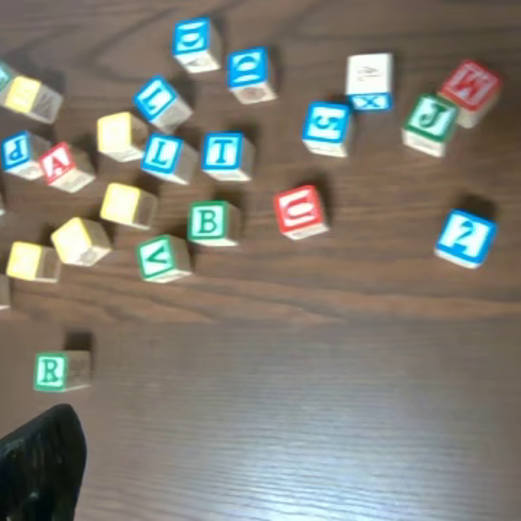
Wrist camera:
If a laser dot intended for the red-framed cube seen at (x=297, y=203) fell on the yellow cube seen at (x=81, y=243), would the dot be off to the right or left of where it should be?
left

After a horizontal flip of the picture, which one should I tell a viewer is the rightmost, the yellow cube seen at (x=81, y=243) or the red-framed cube seen at (x=297, y=203)?
the yellow cube

